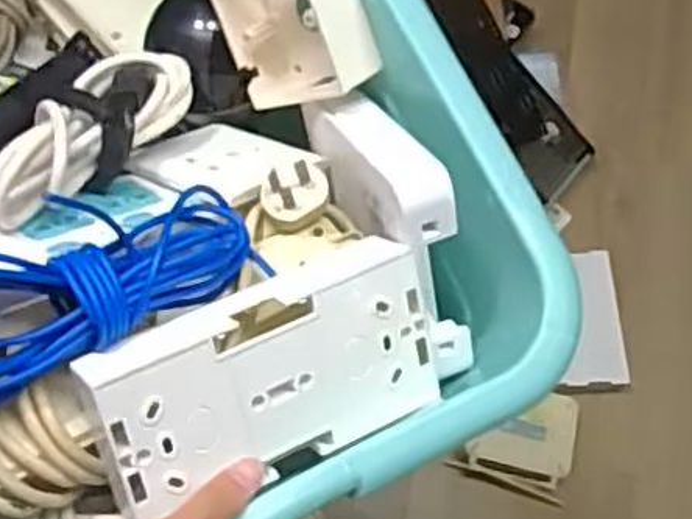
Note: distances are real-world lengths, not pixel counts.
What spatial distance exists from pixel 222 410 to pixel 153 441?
3.6 centimetres

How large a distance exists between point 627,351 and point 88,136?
1.273m

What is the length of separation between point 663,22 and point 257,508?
167.0 centimetres

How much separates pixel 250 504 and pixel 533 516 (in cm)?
114.5

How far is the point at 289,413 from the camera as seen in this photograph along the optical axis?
0.448 m

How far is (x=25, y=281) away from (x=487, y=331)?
0.834 feet

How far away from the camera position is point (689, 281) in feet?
5.418

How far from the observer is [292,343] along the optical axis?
440 mm

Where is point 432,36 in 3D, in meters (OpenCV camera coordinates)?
(0.044, -0.118, 0.516)

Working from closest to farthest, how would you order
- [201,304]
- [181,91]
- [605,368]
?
1. [201,304]
2. [181,91]
3. [605,368]

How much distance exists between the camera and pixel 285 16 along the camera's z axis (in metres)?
0.558

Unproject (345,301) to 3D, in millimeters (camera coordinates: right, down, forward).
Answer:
(-2, 20, 447)

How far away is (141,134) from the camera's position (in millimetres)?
505

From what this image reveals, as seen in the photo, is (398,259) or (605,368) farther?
(605,368)

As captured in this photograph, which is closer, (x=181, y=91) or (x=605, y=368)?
(x=181, y=91)

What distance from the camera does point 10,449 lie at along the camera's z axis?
0.412 meters

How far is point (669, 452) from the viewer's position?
59.93 inches

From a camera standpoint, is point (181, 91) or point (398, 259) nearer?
point (398, 259)

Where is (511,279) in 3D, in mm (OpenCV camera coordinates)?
(85, 11, 506)

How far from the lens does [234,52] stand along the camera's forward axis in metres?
0.565

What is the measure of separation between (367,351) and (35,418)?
0.533 ft

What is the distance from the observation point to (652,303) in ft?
5.315

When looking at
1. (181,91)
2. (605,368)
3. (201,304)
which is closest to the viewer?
(201,304)
